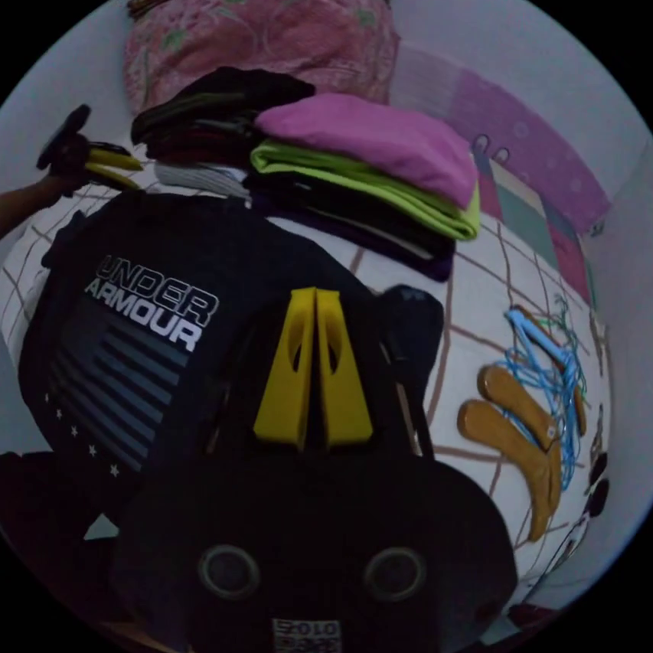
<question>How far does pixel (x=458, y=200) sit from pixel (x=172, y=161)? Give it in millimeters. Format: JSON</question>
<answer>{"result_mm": 697}</answer>
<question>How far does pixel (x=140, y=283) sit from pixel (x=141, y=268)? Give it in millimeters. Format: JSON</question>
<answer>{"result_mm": 42}</answer>
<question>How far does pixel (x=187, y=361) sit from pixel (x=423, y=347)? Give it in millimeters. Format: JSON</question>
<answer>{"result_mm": 424}</answer>
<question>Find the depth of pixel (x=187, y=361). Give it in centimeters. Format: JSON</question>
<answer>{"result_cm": 31.5}</answer>
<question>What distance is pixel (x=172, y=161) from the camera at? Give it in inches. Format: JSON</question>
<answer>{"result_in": 15.2}</answer>
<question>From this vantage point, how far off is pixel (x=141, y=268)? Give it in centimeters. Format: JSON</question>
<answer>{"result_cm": 35.2}</answer>
